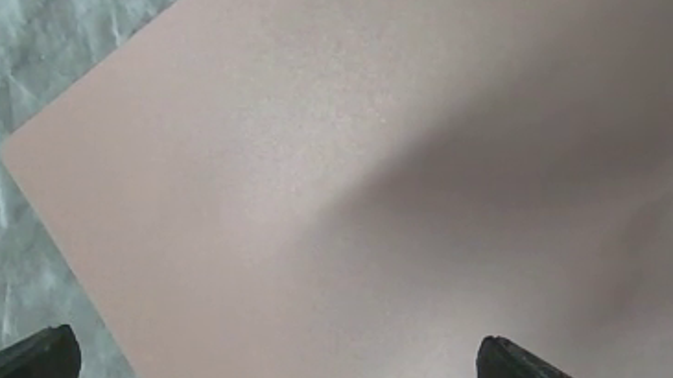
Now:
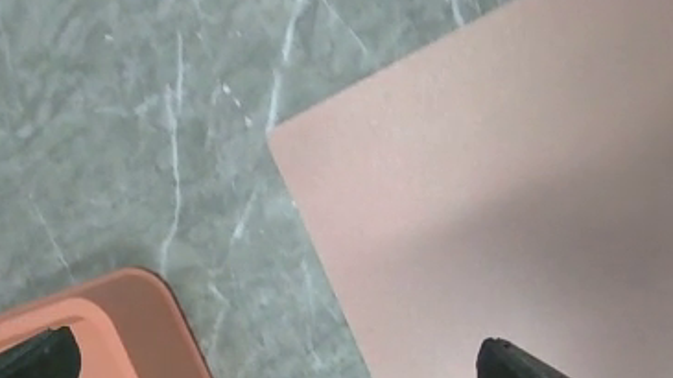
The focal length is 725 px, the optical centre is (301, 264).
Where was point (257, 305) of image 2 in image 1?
out of view
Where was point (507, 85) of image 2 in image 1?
[200, 128]
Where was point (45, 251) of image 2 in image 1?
out of view
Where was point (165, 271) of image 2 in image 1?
out of view
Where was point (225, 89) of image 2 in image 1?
out of view
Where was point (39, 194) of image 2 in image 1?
out of view
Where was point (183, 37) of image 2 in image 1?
out of view
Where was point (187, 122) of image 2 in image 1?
out of view
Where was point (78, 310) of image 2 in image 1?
out of view
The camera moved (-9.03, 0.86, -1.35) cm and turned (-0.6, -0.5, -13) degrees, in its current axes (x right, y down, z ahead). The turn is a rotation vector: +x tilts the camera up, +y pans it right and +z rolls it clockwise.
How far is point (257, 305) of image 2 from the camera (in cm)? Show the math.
Match in image 1: out of view, so can't triangulate
Depth by eye ≈ 30.0 cm
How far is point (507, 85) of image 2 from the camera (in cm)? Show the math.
Match in image 1: (200, 128)
Lens distortion: small
Corrected for the turn = (200, 128) rotated by (0.6, 0.5, 13) degrees = (240, 102)
Shift in x = 240 - 507 = -267 px
Pixels from centre = 240 - 301 = -61 px
Depth = (focal length * move right - pixels from centre * move ahead) / shift = (725 * (-9.03) - (-61) * (-1.35)) / (-267) = (-6546.75 - 82.35) / (-267) = -6629.1 / (-267) = 24.8 cm
